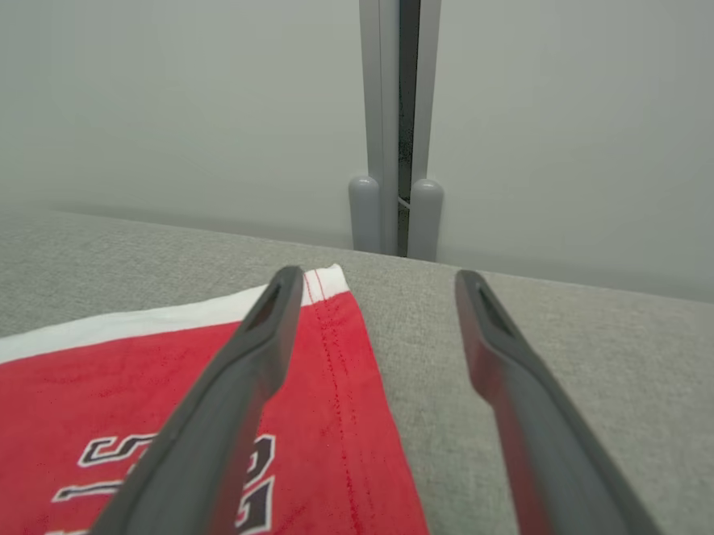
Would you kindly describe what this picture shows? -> Two dark gripper fingers are seen above a grey surface where a red cloth with a white edge and dark-and-white lettering lies, with pale grey panels and upright grey posts behind.
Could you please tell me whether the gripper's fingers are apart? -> Yes, they are apart.
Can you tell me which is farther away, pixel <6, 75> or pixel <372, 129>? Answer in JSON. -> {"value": "pixel <6, 75>"}
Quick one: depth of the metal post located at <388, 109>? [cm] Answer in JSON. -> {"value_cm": 40.4}
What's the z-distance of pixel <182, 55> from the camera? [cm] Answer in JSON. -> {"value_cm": 41.6}
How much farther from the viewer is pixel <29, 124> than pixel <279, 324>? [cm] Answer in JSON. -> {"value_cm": 45.2}
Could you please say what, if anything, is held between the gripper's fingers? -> Nothing is held between them.
